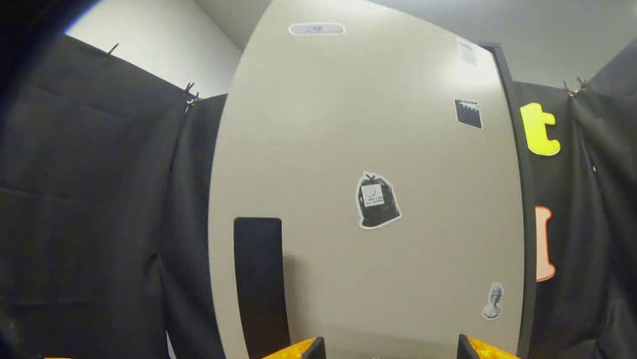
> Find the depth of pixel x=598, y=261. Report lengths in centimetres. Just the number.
48.5
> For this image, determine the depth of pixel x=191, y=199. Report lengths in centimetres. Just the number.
97.2
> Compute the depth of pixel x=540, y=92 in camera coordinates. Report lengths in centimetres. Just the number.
78.4
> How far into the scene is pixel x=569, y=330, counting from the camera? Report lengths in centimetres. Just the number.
45.2
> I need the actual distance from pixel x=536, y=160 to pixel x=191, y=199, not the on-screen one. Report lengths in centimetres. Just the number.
126.1
